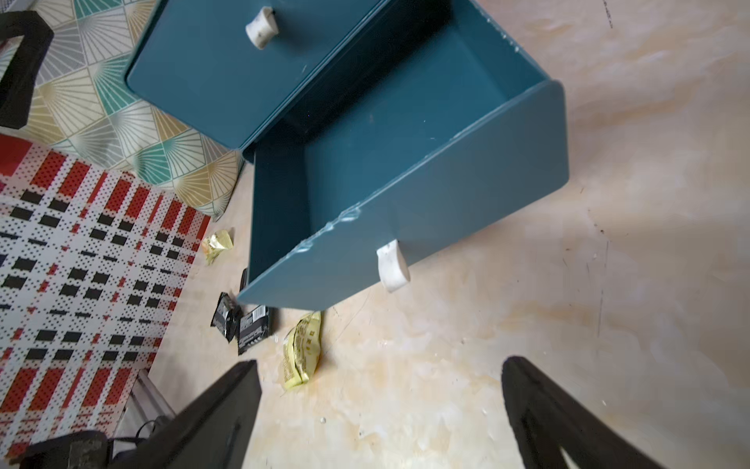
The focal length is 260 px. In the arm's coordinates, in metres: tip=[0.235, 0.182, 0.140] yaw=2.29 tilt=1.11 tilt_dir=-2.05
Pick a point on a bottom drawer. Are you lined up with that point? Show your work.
Bottom drawer: at (441, 149)
Spot straight below the gripper: (487, 387)
Error right in the picture ≈ 0.041 m, ignoring height (the point only appears left of the landing spot because of the viewpoint)
Error up in the picture ≈ 0.069 m
Picture right, in the arm's axes = (cos(yaw), sin(yaw)) = (cos(2.29), sin(2.29)) = (-0.659, 0.752)
Picture up, in the arm's axes = (-sin(yaw), cos(yaw)) = (-0.752, -0.659)
Move = error right × picture right + error up × picture up = 0.041 × (-0.659, 0.752) + 0.069 × (-0.752, -0.659) = (-0.079, -0.015) m
New position = tip + move = (0.235, 0.182) + (-0.079, -0.015) = (0.156, 0.167) m
Length of the move = √((-0.079)² + (-0.015)²) = 0.080 m
Lined up (within 0.02 m)? 0.080 ≥ 0.02, so no
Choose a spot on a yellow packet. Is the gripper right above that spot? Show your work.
Yellow packet: at (303, 337)
Spot straight below the gripper: (487, 387)
Error right in the picture ≈ -0.179 m
Error up in the picture ≈ 0.043 m
Picture right, in the arm's axes = (cos(yaw), sin(yaw)) = (cos(2.29), sin(2.29)) = (-0.659, 0.752)
Picture up, in the arm's axes = (-sin(yaw), cos(yaw)) = (-0.752, -0.659)
Move = error right × picture right + error up × picture up = -0.179 × (-0.659, 0.752) + 0.043 × (-0.752, -0.659) = (0.086, -0.163) m
New position = tip + move = (0.235, 0.182) + (0.086, -0.163) = (0.321, 0.019) m
Length of the move = √(0.086² + (-0.163)²) = 0.184 m
Lined up (within 0.02 m)? 0.184 ≥ 0.02, so no
